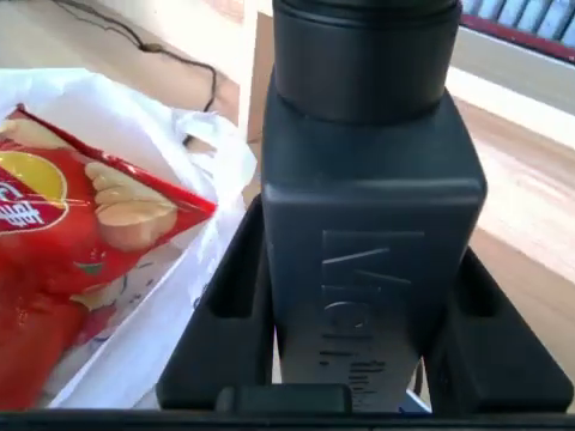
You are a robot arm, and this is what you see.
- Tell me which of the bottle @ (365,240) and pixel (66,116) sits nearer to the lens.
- The bottle @ (365,240)
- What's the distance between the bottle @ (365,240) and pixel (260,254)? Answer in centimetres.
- 3.8cm
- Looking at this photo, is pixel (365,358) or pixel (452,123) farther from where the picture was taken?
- Pixel (365,358)
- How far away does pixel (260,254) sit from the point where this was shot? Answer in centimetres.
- 9.6cm
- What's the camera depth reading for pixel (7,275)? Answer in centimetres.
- 20.9cm
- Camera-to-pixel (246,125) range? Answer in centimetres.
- 46.8cm
